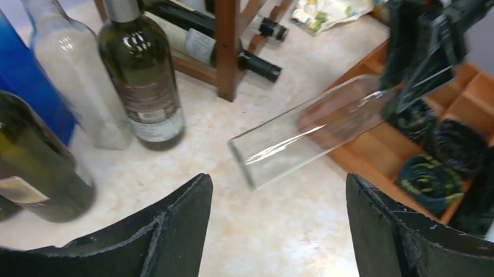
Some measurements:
[request] Which way is the wine rack at (233, 20) from the gripper, left or right? Tell me briefly.
[reply] left
[request] In this wrist-cam shot, is the wine bottle at (17, 159) on the left or the right side of the fingers? Answer in a sentence.
[reply] For the wine bottle at (17, 159), it's left.
[request] What distance along the pointing axis separates the jaws from the wine rack at (233, 20)? Answer in a sentence.
[reply] I'd say 11.4 in.
[request] How far does the camera sit from the wine bottle at (17, 159)? Tell me briefly.
[reply] 11.1 in from the camera.
